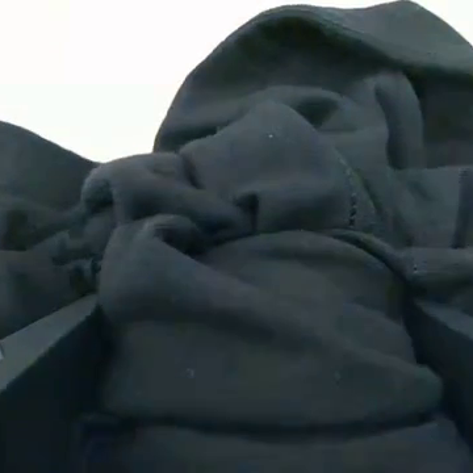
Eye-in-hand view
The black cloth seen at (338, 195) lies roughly 37mm from the fingertips.
